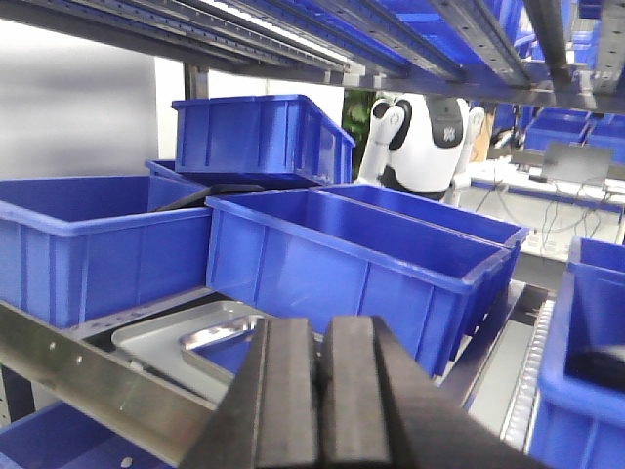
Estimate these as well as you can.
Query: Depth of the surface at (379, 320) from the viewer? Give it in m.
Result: 0.116 m.
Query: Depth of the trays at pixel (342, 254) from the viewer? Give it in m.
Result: 0.735 m.
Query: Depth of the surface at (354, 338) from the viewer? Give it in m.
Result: 0.110 m.
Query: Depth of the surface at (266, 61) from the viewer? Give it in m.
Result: 1.260 m.
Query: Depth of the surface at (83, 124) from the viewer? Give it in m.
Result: 1.244 m.
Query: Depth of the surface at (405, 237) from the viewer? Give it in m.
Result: 1.002 m.
